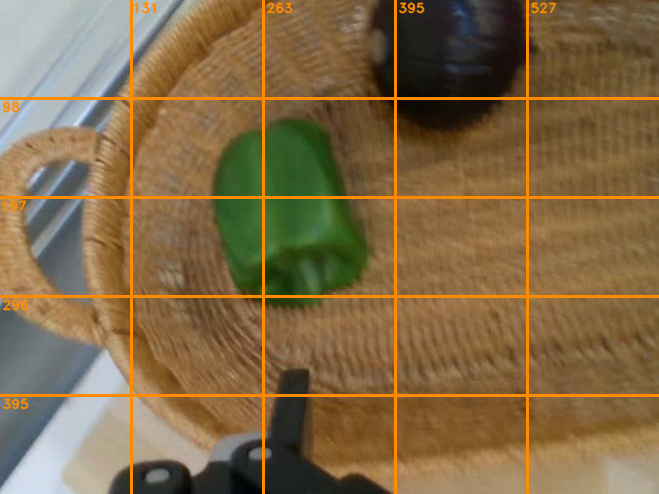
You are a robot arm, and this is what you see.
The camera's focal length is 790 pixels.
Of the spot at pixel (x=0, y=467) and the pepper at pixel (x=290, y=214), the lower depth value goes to the pepper at pixel (x=290, y=214).
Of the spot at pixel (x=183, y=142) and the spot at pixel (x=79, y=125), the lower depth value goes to the spot at pixel (x=183, y=142).
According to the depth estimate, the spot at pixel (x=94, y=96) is 52.7 cm from the camera.
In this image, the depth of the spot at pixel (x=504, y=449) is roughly 30.0 cm.
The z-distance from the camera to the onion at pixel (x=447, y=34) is 35.0 cm.
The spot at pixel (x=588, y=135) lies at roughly 39.2 cm from the camera.
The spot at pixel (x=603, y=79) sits 39.6 cm from the camera.
